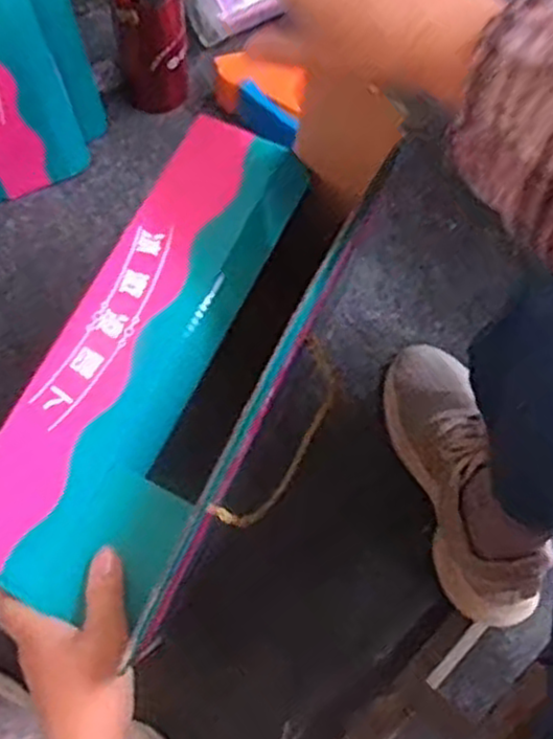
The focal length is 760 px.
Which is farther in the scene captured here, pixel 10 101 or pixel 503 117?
pixel 10 101

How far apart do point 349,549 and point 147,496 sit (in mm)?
349

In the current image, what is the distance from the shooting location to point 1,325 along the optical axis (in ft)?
2.509

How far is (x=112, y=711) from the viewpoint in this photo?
1.220 feet

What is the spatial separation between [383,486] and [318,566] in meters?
0.101

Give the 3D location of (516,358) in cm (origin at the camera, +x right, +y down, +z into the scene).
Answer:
(18.2, -0.8, 58.9)

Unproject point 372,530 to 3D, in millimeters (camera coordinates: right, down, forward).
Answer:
(95, 158, 762)

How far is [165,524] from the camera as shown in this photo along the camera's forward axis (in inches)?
17.96

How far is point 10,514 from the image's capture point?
0.454 m

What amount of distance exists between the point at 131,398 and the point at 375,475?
0.358 m

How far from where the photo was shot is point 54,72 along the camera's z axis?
71.3 centimetres

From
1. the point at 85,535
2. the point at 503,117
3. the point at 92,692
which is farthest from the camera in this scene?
the point at 85,535

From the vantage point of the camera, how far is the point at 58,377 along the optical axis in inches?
18.69

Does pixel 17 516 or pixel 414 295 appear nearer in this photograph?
pixel 17 516

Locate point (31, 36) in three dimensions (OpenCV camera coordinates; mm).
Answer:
(-219, -298, 672)

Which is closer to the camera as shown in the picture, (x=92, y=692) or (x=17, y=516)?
(x=92, y=692)

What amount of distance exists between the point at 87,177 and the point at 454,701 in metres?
0.637

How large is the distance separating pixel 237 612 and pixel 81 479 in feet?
1.045

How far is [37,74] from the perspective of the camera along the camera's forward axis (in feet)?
2.308

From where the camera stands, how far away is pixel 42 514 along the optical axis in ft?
1.501

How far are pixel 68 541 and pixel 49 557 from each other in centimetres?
1.4

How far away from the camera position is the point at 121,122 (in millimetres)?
833

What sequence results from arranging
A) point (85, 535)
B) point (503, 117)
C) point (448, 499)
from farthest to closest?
point (448, 499)
point (85, 535)
point (503, 117)
